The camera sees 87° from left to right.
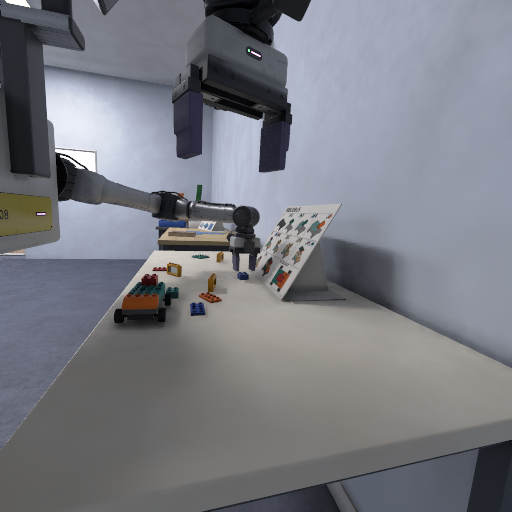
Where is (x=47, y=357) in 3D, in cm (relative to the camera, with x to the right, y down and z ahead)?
(-135.6, 66.0, 174.9)

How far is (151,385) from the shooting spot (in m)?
0.35

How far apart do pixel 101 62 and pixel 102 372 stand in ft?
18.52

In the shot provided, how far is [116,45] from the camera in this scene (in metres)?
3.87

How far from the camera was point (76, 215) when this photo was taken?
4.96 meters

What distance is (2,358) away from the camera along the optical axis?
5.619 feet

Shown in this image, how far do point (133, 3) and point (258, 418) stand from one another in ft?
14.29

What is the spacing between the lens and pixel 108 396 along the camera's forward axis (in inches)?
12.72

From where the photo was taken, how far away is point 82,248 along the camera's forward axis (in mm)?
5074

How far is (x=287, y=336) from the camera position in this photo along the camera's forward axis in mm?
510

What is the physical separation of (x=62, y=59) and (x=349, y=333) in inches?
236.40

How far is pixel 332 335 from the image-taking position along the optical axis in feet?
1.72

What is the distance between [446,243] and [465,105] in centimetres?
27.3

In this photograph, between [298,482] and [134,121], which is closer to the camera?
[298,482]

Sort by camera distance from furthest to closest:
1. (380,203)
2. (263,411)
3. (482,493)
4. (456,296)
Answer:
(380,203) > (456,296) > (482,493) > (263,411)

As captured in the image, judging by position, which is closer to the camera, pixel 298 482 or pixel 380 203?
pixel 298 482

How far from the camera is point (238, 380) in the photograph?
367mm

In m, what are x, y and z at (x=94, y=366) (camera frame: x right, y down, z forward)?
(-0.230, 0.157, 0.383)

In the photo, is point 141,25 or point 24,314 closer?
point 24,314

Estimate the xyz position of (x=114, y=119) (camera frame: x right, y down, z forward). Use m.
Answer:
(-2.566, -2.475, 4.878)

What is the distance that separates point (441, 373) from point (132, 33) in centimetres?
487.6

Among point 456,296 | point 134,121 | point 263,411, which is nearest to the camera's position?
point 263,411

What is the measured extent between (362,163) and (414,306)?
0.45 metres
